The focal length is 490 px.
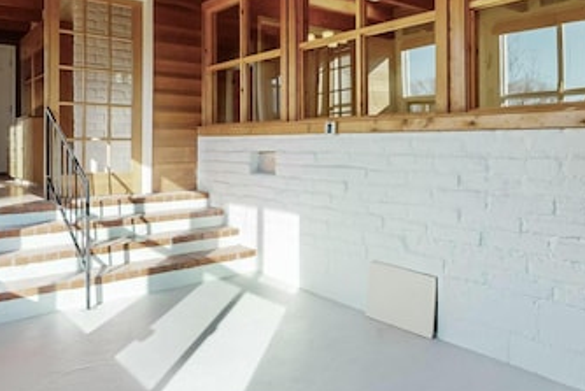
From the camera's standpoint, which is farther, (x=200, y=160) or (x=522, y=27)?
(x=200, y=160)

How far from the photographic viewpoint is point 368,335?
3211 mm

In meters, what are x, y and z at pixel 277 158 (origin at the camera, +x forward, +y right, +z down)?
(4.27, -0.15, -0.34)

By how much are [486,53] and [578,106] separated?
71 cm

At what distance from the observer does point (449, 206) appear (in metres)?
3.15

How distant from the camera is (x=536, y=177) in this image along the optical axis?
2.78 meters

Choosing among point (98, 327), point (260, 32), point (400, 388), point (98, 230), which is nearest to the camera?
point (400, 388)

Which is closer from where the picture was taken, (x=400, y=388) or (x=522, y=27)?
(x=400, y=388)

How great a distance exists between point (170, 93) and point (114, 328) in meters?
2.70

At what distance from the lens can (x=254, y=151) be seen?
455 centimetres

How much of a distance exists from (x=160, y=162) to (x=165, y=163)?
0.06 m

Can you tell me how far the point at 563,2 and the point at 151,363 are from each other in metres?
3.07

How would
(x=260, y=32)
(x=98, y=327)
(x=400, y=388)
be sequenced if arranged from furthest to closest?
1. (x=260, y=32)
2. (x=98, y=327)
3. (x=400, y=388)

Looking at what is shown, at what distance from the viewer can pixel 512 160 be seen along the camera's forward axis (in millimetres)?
2858

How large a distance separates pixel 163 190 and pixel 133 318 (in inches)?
79.3

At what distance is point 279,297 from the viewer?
3838 mm

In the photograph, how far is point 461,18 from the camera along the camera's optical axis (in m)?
3.03

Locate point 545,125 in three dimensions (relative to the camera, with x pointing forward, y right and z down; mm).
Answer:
(2728, 1297, -385)

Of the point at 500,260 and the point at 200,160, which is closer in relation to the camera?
the point at 500,260

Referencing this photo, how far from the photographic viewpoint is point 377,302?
3.50 m

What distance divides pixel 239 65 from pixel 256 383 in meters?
3.12

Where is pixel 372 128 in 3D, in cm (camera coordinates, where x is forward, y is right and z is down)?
(354, 54, -49)

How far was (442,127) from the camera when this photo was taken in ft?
10.3
